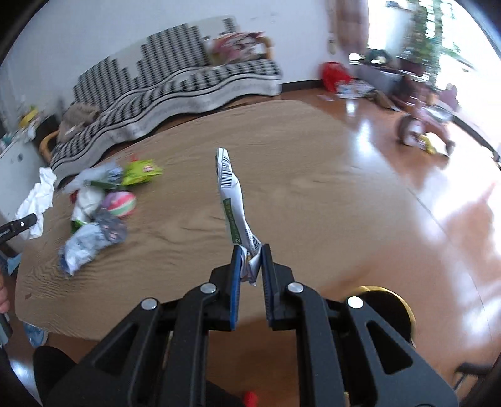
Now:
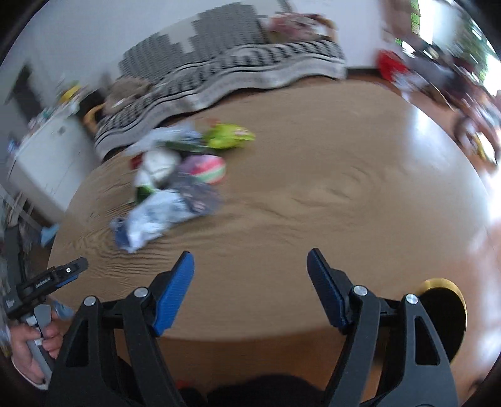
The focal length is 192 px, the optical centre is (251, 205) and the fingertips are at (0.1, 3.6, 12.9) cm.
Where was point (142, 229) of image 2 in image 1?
[75, 255]
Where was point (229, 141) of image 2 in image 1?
[137, 178]
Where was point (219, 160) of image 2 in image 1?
[129, 196]
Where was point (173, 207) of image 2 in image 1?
[95, 237]
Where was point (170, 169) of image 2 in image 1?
[96, 204]
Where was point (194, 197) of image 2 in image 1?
[111, 228]
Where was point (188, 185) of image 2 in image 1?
[108, 218]
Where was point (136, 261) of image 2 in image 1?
[77, 281]
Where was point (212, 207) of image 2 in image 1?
[123, 236]
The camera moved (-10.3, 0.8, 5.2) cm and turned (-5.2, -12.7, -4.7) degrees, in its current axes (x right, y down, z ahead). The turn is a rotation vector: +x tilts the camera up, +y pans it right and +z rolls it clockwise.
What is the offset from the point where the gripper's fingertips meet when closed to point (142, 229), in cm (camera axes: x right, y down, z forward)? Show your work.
Match in image 1: (75, 255)
Lens distortion: too large to triangulate
Depth ≈ 23.3 cm
Right of the camera ≈ -15.1 cm
Down from the camera ≈ 3.4 cm
From the fingertips = (right, down, depth) − fingertips = (-15.1, 3.4, 23.3) − (0.1, 3.6, 12.9) = (-15.2, -0.2, 10.4) cm
Between the fingers? no
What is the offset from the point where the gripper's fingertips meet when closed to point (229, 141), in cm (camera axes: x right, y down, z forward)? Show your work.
Match in image 1: (137, 178)
Lens distortion: too large to triangulate
Depth ≈ 31.6 cm
Right of the camera ≈ -3.8 cm
Down from the camera ≈ -10.8 cm
From the fingertips = (right, down, depth) − fingertips = (-3.8, -10.8, 31.6) − (0.1, 3.6, 12.9) = (-3.9, -14.4, 18.7) cm
Between the fingers? no
